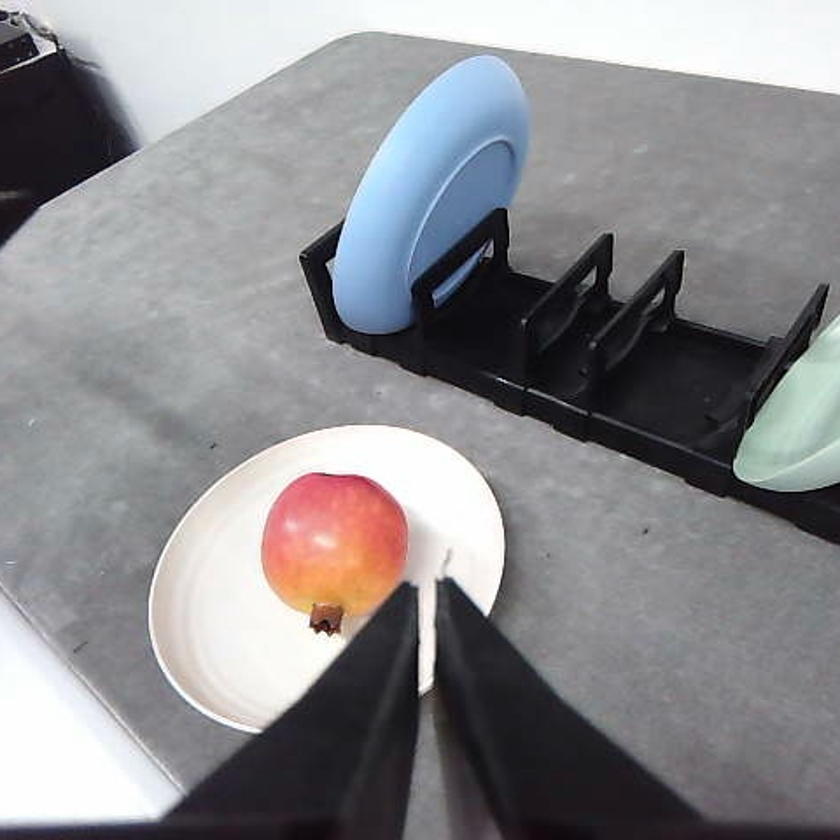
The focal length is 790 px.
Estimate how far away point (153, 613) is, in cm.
43.5
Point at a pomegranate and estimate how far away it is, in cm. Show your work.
Position in the image: (333, 545)
Edges: (284, 600), (383, 489)
Apparent size = sqrt((383 - 284)**2 + (600 - 489)**2) = 149 px
Actual size ~ 7.6 cm
Depth = focal length * actual size / apparent size = 790 * 7.6 / 149 = 40.3 cm
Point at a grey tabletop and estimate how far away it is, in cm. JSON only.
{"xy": [167, 298], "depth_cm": 70.5}
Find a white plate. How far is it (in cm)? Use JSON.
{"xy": [228, 657], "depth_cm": 42.6}
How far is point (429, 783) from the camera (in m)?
0.370
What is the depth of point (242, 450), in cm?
55.0
